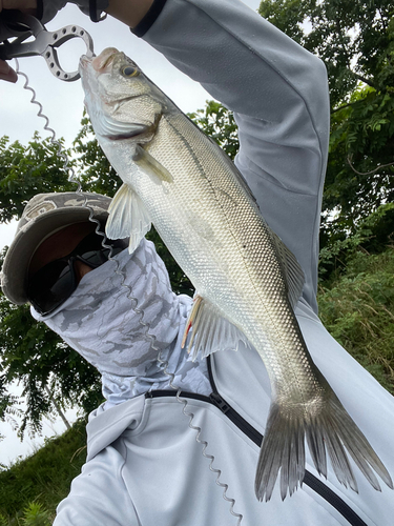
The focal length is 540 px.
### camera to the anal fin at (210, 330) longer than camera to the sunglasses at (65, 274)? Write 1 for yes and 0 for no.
0

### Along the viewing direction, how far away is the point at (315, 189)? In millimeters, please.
657

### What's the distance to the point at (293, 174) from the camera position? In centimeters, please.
65.1

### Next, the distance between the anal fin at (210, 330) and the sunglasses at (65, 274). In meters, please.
0.301

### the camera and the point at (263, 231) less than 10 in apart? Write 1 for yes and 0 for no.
0

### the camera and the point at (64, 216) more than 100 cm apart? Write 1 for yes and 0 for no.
0

